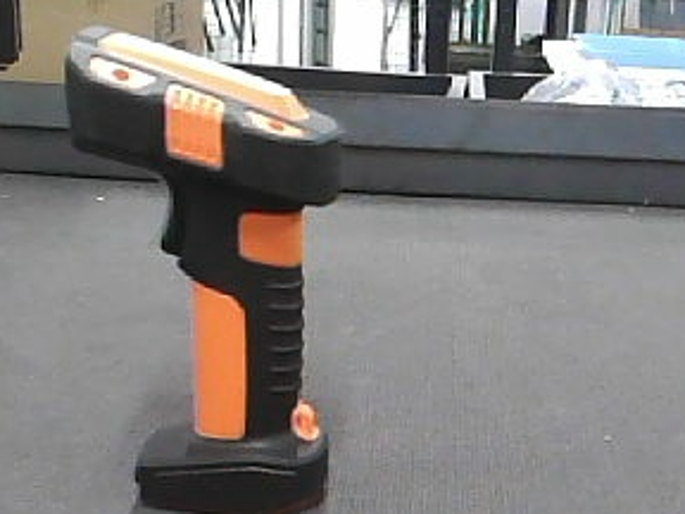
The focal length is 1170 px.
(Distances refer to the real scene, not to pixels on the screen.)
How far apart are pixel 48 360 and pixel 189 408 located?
0.099 m

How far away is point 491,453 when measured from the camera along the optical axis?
53.2cm

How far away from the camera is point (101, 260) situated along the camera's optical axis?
80.4cm

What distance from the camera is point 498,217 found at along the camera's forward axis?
93.1 centimetres

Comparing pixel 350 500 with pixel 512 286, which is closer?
pixel 350 500

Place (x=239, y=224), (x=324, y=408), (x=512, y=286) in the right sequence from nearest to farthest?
(x=239, y=224) → (x=324, y=408) → (x=512, y=286)

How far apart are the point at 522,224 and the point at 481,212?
0.041 meters

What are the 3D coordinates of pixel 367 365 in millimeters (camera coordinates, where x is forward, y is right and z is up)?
(636, 14, -59)

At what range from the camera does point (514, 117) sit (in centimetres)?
98.0

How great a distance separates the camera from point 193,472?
1.546ft

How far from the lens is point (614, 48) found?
2.378 m

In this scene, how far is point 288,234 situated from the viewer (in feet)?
1.506

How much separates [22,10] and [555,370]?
0.615 meters

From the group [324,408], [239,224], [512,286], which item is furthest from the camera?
[512,286]

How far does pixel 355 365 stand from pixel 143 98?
250 millimetres

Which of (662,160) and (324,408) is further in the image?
(662,160)

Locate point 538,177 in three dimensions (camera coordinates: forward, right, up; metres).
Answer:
(0.991, 0.166, 0.067)

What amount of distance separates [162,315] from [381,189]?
348 mm

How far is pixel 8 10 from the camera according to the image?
103.2 centimetres

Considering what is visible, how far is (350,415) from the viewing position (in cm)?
57.2

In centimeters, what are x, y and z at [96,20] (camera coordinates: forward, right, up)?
(103.0, -20.7, 19.9)

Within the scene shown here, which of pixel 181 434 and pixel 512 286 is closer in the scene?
pixel 181 434

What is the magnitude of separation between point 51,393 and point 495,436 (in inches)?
8.64
